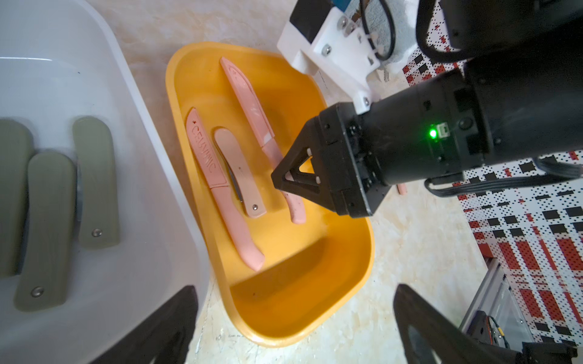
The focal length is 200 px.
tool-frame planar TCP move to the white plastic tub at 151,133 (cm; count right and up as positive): -9.6, 5.2
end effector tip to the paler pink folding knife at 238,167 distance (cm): 15.7
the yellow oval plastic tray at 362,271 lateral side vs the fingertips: right
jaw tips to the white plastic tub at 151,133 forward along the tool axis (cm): 7.4
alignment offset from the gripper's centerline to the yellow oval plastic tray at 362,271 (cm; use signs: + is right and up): 7.0, -8.2
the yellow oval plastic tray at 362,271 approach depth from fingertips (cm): 8.3
